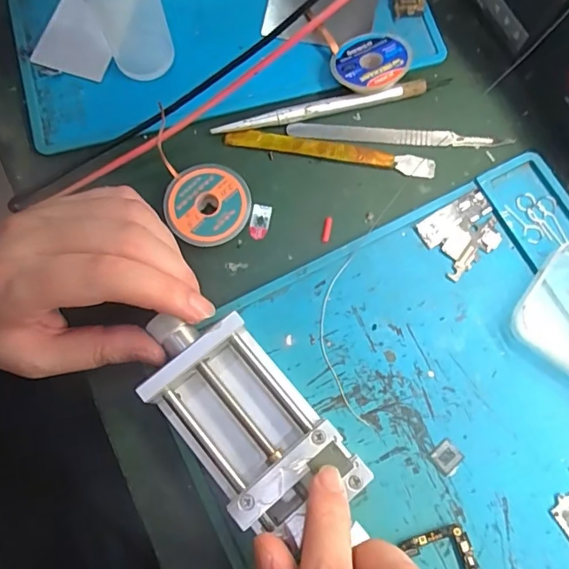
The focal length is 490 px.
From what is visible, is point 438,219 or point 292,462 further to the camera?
point 438,219

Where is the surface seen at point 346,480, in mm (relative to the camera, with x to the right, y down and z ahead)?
(27, 85, 213)

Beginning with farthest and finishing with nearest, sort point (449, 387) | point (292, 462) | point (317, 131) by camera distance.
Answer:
point (317, 131)
point (449, 387)
point (292, 462)

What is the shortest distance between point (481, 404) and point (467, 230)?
0.307ft

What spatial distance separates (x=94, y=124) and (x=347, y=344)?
192mm

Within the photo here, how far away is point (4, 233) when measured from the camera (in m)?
0.211

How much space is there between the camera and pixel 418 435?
0.247 metres

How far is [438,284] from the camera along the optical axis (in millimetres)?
266

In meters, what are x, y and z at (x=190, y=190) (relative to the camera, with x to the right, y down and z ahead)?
(-0.051, -0.051, 0.268)

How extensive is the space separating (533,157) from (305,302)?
0.509 feet

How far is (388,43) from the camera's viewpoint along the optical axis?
0.944ft

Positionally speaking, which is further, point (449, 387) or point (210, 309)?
point (449, 387)

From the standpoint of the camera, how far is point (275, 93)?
0.295 m

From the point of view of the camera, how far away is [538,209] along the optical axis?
0.278 m

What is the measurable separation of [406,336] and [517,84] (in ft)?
0.540

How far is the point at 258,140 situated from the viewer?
28.7 cm

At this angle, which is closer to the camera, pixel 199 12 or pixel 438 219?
pixel 438 219

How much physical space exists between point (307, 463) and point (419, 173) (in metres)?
0.172

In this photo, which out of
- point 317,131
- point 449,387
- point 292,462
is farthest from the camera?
point 317,131

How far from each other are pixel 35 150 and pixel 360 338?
0.212 m

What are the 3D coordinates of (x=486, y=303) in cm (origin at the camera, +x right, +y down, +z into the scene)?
(10.7, 1.0, 26.2)

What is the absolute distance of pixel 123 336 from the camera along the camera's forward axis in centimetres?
23.1

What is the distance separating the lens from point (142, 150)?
0.860 ft
